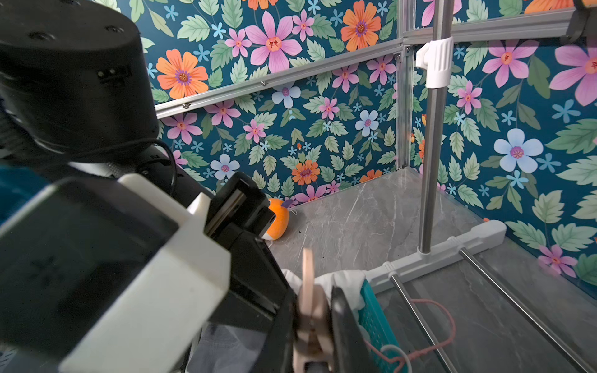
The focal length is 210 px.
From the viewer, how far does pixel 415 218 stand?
59.3cm

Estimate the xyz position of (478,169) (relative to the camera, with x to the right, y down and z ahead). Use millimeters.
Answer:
(417, -27, 516)

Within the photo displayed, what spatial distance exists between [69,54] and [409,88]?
2.482 ft

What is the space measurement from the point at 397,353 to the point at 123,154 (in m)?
0.338

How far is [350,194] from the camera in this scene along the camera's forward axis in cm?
74.6

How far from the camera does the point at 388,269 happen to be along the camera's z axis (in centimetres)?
43.8

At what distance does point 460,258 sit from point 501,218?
0.491 feet

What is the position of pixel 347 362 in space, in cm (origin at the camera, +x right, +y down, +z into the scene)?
(1.0, 4.3, 5.3)

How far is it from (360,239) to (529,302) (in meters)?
0.327

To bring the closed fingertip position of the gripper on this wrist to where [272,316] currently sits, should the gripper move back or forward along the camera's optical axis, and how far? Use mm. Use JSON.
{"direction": "forward", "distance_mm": 27}

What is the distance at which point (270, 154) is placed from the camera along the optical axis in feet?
2.311

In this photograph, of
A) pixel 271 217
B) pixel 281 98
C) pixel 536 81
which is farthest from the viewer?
pixel 281 98

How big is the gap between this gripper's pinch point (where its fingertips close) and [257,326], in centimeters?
4.7

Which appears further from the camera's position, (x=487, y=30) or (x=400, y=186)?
(x=400, y=186)

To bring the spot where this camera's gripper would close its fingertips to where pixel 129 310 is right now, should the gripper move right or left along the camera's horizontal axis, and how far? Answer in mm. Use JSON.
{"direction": "left", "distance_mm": 40}

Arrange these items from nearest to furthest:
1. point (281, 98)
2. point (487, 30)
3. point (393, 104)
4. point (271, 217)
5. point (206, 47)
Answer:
point (271, 217)
point (487, 30)
point (206, 47)
point (281, 98)
point (393, 104)

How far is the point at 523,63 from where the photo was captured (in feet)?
1.220

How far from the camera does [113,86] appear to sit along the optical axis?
0.359 ft

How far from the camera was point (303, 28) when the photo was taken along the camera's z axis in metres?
0.561

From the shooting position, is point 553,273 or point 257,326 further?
point 553,273

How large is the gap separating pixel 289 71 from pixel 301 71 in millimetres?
33

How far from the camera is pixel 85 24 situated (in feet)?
0.332

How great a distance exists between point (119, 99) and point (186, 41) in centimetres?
54.0

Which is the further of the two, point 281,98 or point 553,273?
point 281,98

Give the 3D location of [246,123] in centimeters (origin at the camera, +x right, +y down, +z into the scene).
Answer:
(-18.9, -16.9, 64.4)

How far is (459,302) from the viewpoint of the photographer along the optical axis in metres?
0.403

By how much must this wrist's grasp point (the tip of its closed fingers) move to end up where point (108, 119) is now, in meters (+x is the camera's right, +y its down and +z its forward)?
(-0.110, -0.083, 0.019)
